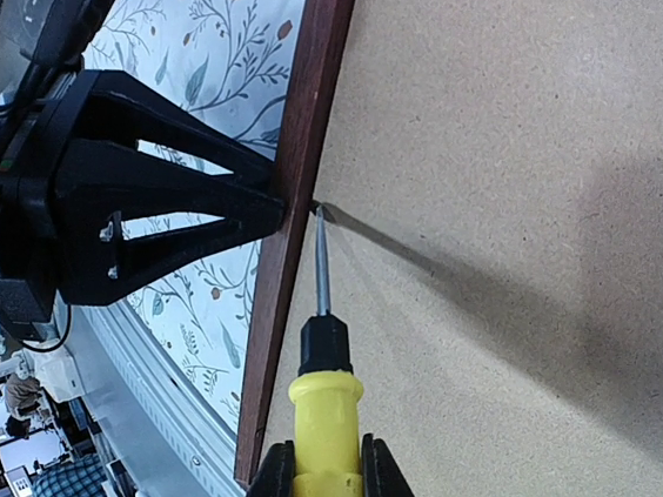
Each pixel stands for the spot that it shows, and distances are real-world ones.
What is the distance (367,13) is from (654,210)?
10.3cm

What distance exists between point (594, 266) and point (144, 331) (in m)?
0.34

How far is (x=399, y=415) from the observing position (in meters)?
0.14

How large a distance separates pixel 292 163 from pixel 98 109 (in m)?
0.07

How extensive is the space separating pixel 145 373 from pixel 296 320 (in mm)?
272

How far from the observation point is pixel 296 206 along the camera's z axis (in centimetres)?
14.8

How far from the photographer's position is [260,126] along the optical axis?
0.17 m

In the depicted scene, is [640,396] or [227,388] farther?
[227,388]

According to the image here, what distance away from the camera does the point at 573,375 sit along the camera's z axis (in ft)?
0.32

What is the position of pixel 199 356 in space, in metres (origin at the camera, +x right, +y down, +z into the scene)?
(-0.091, 0.075, 0.260)

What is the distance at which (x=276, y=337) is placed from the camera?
0.18 metres

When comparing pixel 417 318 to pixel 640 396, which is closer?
pixel 640 396

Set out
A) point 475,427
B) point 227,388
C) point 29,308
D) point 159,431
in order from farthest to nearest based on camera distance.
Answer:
point 159,431 > point 227,388 > point 475,427 > point 29,308

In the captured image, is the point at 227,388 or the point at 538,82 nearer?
the point at 538,82

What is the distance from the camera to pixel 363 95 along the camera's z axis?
12.4 centimetres

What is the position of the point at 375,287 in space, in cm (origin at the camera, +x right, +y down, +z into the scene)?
(1.5, 1.3, 13.8)

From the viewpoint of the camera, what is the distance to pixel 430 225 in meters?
0.12

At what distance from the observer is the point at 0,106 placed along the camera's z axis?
0.09 m

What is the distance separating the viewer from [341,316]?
0.15m

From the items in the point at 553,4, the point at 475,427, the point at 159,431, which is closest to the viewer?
the point at 553,4

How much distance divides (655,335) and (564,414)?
0.04 meters

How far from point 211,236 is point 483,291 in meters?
0.10

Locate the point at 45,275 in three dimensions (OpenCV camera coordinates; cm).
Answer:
(-9.1, 0.8, 10.5)
